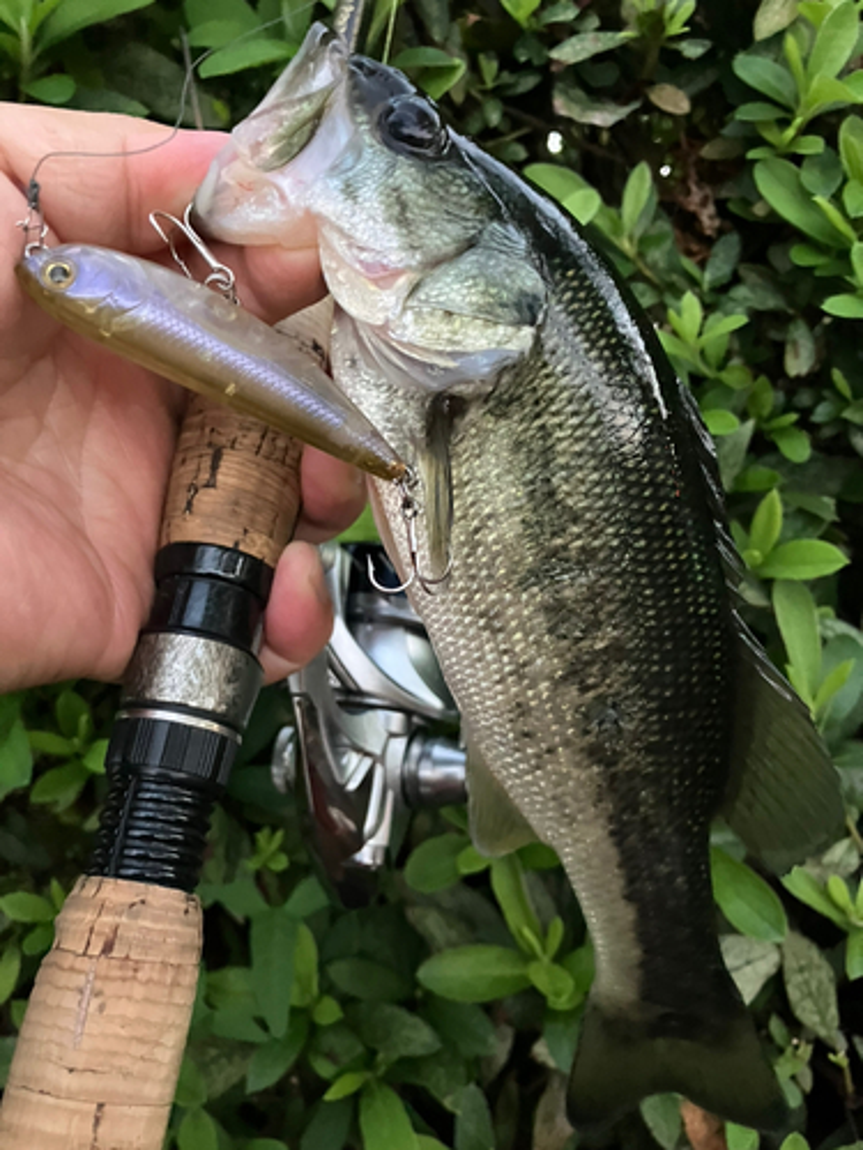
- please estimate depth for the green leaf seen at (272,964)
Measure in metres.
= 0.238
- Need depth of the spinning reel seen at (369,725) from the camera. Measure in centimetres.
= 24.8
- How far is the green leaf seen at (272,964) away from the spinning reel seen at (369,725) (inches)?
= 2.2
